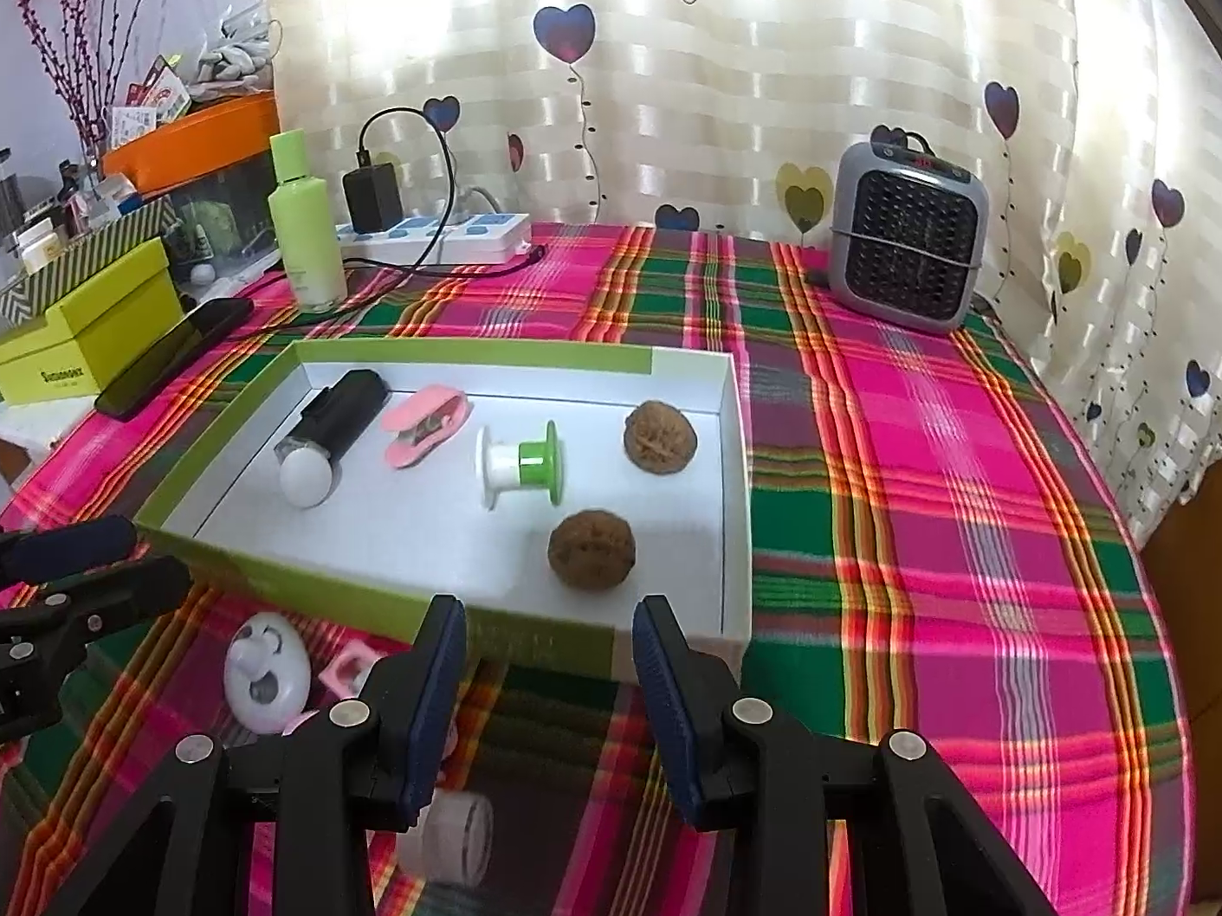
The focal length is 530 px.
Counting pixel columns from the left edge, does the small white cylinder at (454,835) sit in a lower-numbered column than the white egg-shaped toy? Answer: No
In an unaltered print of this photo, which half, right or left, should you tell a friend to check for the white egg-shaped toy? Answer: Left
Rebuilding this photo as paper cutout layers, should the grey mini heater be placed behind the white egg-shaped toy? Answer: Yes
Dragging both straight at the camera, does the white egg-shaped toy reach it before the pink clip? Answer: Yes
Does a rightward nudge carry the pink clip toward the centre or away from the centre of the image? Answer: Toward the centre
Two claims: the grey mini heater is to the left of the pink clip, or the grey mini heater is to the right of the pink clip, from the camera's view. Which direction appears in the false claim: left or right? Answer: Left
